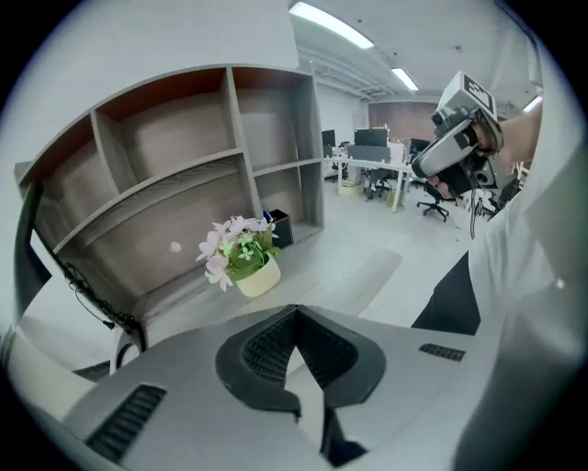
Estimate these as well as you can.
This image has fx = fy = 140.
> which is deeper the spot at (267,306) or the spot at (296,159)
The spot at (296,159)
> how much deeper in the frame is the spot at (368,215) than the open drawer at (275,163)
Not in view
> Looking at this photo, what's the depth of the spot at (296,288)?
37.0 cm
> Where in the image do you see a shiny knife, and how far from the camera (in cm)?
No shiny knife in view
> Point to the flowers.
(241,254)
